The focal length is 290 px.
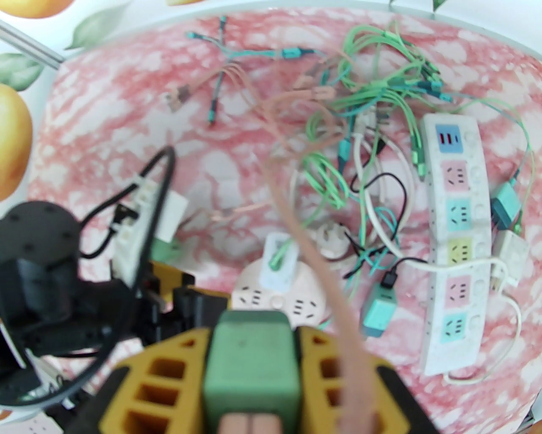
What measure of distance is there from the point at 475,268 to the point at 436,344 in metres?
0.09

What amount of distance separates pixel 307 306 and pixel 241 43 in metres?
0.36

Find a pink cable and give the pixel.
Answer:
(313, 262)

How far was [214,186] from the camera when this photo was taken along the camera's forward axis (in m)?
0.35

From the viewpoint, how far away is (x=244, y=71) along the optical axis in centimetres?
35.2

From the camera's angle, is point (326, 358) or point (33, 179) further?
point (33, 179)

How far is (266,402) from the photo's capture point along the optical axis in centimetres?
5.4

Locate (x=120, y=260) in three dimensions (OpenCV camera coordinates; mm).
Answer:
(-119, 48, 228)

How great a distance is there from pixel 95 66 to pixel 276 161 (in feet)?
1.42

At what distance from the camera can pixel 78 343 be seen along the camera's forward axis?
0.16 metres

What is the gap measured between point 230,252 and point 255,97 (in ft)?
0.64

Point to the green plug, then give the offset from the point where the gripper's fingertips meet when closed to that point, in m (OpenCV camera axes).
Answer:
(252, 360), offset (-0.003, -0.010, -0.026)

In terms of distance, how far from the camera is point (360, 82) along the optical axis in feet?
1.00

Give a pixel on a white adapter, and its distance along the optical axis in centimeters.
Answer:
(279, 279), 23.5 centimeters

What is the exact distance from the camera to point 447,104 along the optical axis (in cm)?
27.5

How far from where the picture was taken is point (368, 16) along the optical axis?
312 millimetres

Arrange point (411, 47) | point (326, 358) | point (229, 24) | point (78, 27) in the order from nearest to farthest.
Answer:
point (326, 358) → point (411, 47) → point (229, 24) → point (78, 27)

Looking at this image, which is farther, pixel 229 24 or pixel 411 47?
pixel 229 24

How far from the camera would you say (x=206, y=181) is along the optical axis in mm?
351

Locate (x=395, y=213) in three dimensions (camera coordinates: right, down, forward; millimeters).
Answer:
(158, 8, 287)
